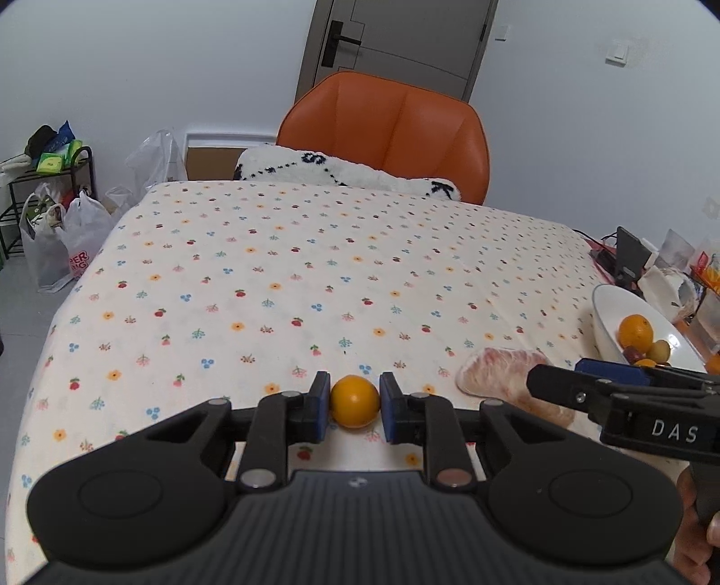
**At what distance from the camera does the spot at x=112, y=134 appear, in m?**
Approximately 1.135 meters

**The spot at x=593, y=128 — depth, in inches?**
Approximately 33.9 inches

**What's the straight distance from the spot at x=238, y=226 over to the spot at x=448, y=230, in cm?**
Approximately 23.9 centimeters

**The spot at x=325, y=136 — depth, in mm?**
Approximately 700 millimeters

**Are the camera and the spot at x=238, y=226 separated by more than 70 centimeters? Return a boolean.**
False

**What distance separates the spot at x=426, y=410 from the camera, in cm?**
Approximately 9.7 centimeters

